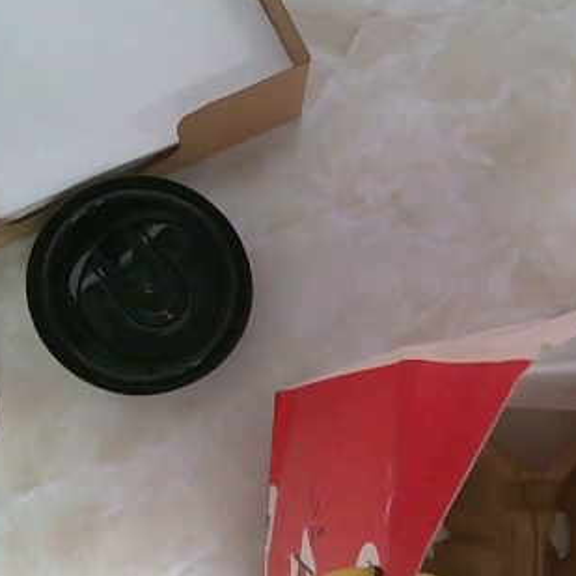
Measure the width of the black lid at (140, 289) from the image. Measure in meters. It measures about 0.089 m.
